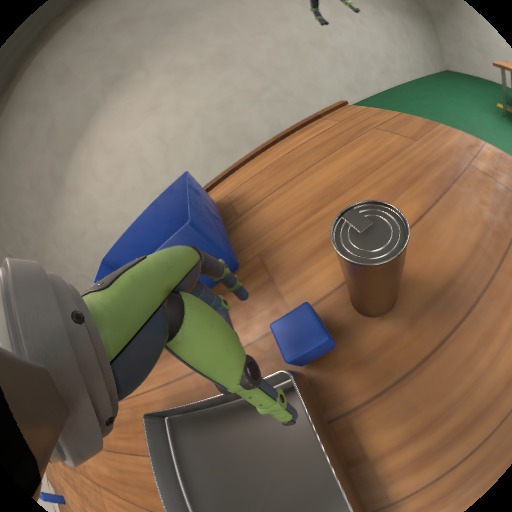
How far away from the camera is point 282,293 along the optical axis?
0.278m

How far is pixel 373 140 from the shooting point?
0.363 m

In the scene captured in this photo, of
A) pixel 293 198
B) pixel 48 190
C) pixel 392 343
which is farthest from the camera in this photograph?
pixel 48 190

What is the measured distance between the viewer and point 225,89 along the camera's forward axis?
2072 millimetres

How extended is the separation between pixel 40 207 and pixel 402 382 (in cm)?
435.5

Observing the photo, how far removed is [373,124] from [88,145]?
332.3 cm

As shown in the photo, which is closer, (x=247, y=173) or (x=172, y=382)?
(x=172, y=382)

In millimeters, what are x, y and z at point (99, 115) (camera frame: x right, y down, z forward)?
(-2162, -1941, 1638)

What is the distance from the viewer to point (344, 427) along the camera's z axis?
13.7 centimetres

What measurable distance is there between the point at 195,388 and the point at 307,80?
3.704 meters

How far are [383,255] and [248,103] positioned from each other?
122.87 inches

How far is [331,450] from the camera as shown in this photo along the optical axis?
0.109m

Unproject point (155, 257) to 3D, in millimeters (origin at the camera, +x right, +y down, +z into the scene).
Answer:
(-49, 1, 88)

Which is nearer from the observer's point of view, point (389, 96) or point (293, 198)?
point (293, 198)

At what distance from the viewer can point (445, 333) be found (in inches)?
5.19

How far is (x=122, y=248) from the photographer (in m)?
0.542

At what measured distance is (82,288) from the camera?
10.344 feet

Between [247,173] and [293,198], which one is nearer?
[293,198]

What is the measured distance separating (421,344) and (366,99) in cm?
433.9

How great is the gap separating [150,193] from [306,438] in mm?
3266

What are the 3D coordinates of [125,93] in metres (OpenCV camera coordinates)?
(-1.753, -2.183, 1.614)

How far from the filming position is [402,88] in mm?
2237

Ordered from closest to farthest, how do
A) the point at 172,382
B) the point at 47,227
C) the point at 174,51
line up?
the point at 172,382, the point at 174,51, the point at 47,227
